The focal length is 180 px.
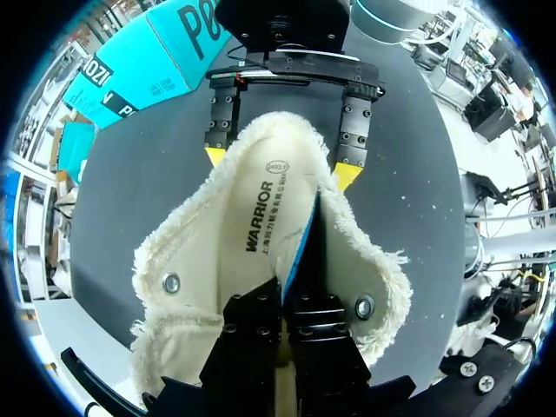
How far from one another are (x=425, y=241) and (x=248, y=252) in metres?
0.171

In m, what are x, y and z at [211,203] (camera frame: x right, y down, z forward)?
(-0.037, -0.005, 0.091)

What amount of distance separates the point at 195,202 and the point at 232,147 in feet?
0.164

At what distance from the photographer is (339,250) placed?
0.086 meters

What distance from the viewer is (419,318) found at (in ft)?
0.425

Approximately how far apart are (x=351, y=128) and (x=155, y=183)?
199mm

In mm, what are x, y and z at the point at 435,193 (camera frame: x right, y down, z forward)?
(174, -23, 154)

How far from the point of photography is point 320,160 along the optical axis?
11.1 cm

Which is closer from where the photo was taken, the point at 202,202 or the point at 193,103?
the point at 202,202

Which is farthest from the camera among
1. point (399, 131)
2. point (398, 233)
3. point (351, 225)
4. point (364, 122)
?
point (399, 131)

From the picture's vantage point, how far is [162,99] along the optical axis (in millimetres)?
195

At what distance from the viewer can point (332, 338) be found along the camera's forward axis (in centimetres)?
5.8

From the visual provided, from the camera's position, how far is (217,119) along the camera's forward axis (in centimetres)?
11.9

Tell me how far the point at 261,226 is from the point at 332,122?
0.136 metres

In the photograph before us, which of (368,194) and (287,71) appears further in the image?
(368,194)

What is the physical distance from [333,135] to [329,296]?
15.1 cm

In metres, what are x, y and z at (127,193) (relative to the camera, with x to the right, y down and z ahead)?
(-0.196, -0.025, 0.169)

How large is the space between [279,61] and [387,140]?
5.60 inches

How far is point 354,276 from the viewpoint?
73mm

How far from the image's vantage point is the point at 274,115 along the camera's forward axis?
0.118 m

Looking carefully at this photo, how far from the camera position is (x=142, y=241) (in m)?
0.157

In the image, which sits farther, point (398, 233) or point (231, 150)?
point (398, 233)

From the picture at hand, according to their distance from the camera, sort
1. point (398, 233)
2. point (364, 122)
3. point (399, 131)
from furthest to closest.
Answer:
1. point (399, 131)
2. point (398, 233)
3. point (364, 122)
